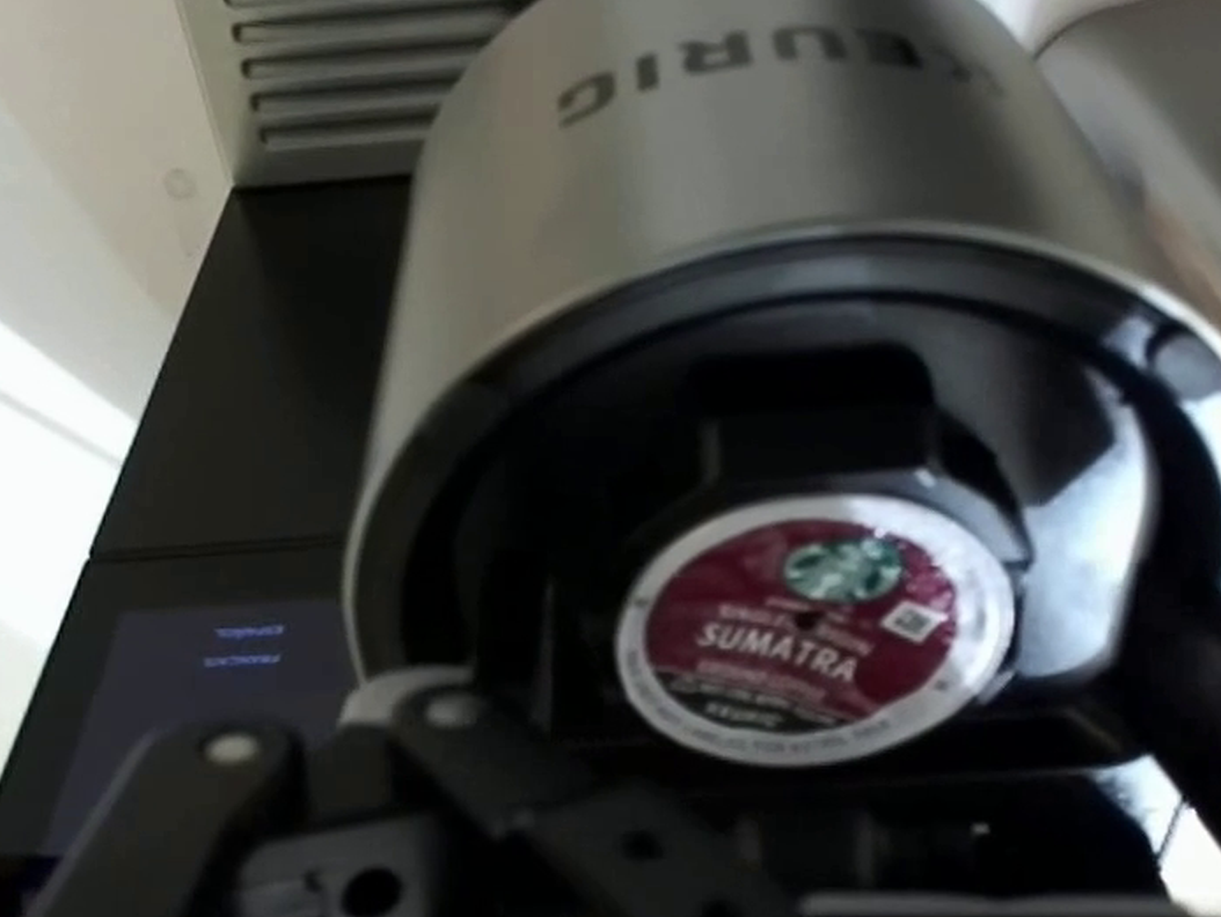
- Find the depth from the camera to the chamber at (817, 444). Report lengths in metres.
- Maybe 0.148 metres.
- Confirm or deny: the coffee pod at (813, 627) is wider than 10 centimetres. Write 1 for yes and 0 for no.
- 0
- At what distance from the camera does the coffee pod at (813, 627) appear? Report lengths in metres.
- I'd estimate 0.168 metres.
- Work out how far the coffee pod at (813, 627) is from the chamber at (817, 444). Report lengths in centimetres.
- I'd say 3.1 centimetres.
